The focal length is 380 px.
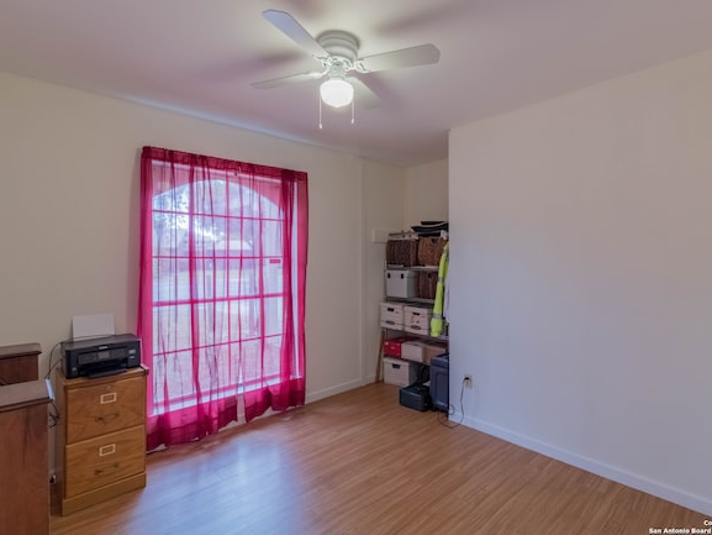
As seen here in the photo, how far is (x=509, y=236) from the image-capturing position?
2951 millimetres

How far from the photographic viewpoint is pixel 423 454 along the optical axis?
2.77m

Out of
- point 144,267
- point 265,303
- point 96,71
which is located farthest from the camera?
point 265,303

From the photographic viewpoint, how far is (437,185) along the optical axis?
4.45m

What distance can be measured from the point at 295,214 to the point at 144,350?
166cm

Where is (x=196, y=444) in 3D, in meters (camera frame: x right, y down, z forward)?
(-1.21, 1.34, 2.94)

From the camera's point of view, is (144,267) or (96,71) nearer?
(96,71)

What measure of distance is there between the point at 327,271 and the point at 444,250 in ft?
3.92

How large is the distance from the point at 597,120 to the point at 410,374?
2.88 m

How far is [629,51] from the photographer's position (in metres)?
2.05

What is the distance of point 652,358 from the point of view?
2263 millimetres

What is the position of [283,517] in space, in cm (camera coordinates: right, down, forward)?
(-40, 137, 211)

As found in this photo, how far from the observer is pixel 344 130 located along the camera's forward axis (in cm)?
334

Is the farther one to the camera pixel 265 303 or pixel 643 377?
pixel 265 303

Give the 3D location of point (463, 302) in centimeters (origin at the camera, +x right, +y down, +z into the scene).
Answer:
(91, 29, 324)

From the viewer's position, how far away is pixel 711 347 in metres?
2.07

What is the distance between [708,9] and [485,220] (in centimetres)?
169

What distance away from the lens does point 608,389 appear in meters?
2.43

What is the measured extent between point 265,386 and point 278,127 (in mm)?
2247

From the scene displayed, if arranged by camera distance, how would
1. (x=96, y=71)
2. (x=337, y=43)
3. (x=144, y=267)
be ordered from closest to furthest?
(x=337, y=43) → (x=96, y=71) → (x=144, y=267)

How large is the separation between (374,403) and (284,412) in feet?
2.83

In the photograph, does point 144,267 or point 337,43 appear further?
point 144,267

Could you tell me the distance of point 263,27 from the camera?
6.09 feet
